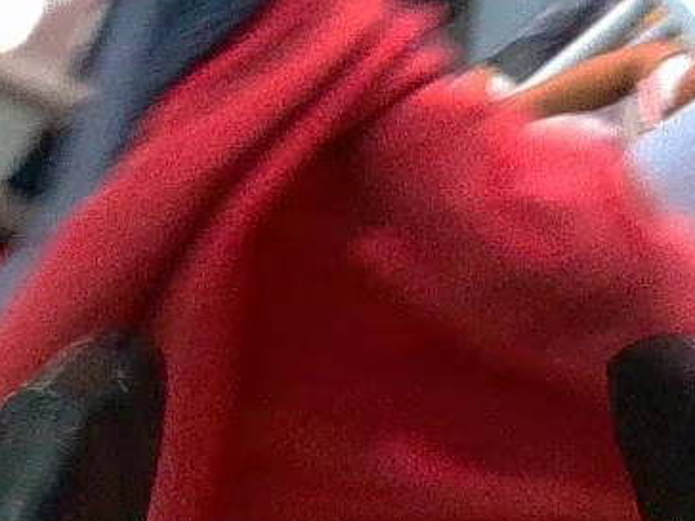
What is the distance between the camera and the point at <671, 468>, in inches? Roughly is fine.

3 inches

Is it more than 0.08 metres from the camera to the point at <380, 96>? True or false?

true

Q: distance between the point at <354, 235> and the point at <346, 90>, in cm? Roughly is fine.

2 centimetres

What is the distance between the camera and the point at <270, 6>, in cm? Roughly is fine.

12 centimetres

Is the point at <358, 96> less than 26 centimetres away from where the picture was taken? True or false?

true

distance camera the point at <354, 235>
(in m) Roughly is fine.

0.12 metres

